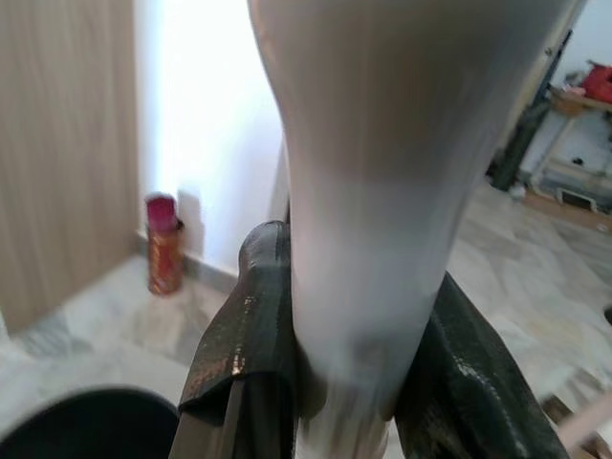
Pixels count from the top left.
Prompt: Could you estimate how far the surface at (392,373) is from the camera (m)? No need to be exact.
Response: ~0.06 m

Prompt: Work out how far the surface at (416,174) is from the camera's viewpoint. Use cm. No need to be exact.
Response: ~6 cm

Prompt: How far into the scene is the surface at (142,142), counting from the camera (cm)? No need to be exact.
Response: ~111 cm

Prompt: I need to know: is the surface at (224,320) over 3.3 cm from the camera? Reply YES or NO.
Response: YES

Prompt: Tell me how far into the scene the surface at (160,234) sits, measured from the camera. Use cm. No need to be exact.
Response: ~105 cm

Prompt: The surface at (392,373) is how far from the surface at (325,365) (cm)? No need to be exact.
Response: ~1 cm

